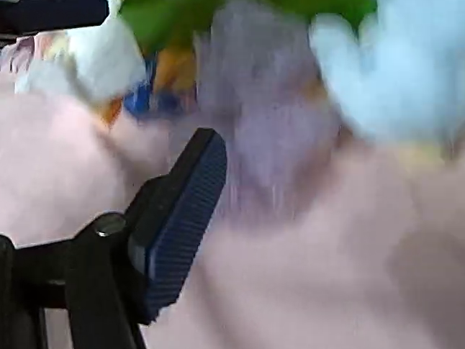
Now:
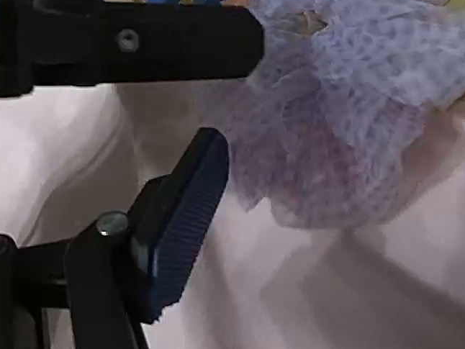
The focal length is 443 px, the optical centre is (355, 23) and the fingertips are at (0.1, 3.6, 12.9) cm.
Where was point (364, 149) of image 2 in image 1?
[272, 186]
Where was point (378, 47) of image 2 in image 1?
[277, 122]
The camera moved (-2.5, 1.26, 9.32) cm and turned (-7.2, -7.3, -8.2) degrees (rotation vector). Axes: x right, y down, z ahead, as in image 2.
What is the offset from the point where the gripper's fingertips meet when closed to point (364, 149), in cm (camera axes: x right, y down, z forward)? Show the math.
Match in image 1: (272, 186)
Lens distortion: too large to triangulate
Estimated depth ≈ 11.7 cm
Right of the camera = (x − centre x) × depth / focal length = (364 − 355) × 11.7 / 443 = 0.2 cm
Down from the camera = (y − centre y) × depth / focal length = (149 − 23) × 11.7 / 443 = 3.3 cm
Offset = (right, down, depth) − fingertips = (0.2, 3.3, 11.7) − (0.1, 3.6, 12.9) = (0.1, -0.3, -1.2) cm
Would the fingertips close on that exact spot? yes
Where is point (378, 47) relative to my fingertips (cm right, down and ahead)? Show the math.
Match in image 1: (277, 122)
Lens distortion: too large to triangulate
Estimated depth ≈ 11.5 cm
Right of the camera = (x − centre x) × depth / focal length = (378 − 355) × 11.5 / 443 = 0.6 cm
Down from the camera = (y − centre y) × depth / focal length = (47 − 23) × 11.5 / 443 = 0.6 cm
Offset = (right, down, depth) − fingertips = (0.6, 0.6, 11.5) − (0.1, 3.6, 12.9) = (0.5, -3.0, -1.4) cm
Would the fingertips close on that exact spot? no
